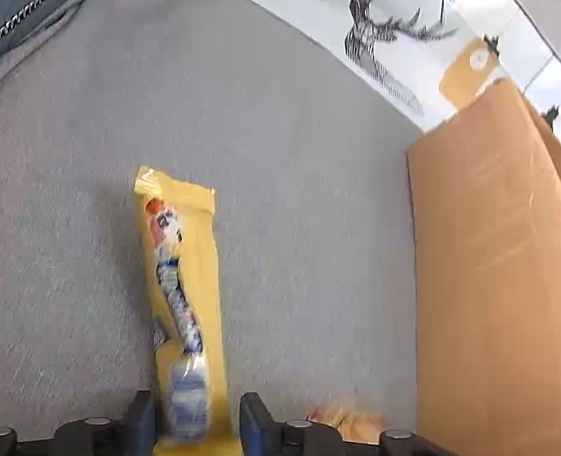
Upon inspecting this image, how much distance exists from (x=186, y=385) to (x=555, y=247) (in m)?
0.219

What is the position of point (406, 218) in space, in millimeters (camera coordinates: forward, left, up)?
(369, -105, 10)

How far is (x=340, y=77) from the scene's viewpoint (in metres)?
0.434

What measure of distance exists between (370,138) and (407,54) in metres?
0.233

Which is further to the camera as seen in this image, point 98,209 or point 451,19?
point 451,19

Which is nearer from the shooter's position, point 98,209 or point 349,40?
point 98,209

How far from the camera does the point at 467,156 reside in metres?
0.352

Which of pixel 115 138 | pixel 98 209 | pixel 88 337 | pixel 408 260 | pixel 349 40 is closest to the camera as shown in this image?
pixel 88 337

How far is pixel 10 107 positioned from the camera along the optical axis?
185 millimetres

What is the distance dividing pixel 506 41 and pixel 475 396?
1.767 feet

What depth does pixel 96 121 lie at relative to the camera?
0.219 metres

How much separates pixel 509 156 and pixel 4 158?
32.2 cm

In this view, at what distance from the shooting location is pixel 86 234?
0.180 meters

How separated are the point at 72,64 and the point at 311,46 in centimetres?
26.9

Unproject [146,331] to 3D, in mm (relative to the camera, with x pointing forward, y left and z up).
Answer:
(175, 54, -42)

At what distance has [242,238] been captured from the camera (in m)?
0.239

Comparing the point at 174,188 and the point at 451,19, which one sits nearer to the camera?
the point at 174,188

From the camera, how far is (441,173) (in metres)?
0.372

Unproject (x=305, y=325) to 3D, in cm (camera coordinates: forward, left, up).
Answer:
(23.4, -1.3, -5.0)

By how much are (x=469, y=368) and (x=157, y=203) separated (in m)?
0.199

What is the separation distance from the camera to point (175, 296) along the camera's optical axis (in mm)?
151

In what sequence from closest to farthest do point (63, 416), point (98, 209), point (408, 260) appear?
point (63, 416) → point (98, 209) → point (408, 260)

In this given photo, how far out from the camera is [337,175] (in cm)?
33.2
